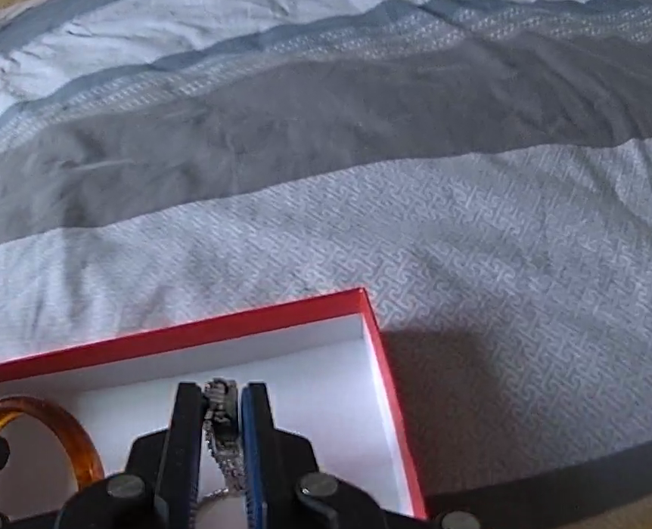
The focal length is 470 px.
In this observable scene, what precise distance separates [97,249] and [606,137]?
1.144 feet

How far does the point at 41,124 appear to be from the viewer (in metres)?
0.395

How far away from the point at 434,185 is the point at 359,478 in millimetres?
160

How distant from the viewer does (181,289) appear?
24.2 centimetres

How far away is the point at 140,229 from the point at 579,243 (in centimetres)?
25.9

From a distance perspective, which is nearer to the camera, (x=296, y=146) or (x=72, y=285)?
(x=72, y=285)

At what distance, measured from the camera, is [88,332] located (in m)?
0.231

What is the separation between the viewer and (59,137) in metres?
0.367

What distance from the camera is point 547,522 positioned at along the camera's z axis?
149 mm

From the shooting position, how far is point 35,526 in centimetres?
5.8

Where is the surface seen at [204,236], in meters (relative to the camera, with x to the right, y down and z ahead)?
(-0.070, -0.017, 0.263)

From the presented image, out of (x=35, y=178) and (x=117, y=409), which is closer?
(x=117, y=409)

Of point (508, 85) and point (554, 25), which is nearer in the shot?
point (508, 85)

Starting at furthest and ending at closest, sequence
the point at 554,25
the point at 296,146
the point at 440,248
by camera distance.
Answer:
the point at 554,25, the point at 296,146, the point at 440,248

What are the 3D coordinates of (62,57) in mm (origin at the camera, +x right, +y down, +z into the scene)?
(-356, -302, 532)

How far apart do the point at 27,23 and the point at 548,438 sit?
1141 millimetres

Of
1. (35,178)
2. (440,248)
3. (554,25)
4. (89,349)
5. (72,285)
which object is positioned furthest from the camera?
(554,25)

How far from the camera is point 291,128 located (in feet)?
1.034

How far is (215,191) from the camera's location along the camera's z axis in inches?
11.26

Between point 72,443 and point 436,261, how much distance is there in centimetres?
18.2

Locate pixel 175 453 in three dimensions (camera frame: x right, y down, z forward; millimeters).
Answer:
(-28, 37, 83)

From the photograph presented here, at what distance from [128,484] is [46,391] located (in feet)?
0.563

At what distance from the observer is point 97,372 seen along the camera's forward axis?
0.197 m
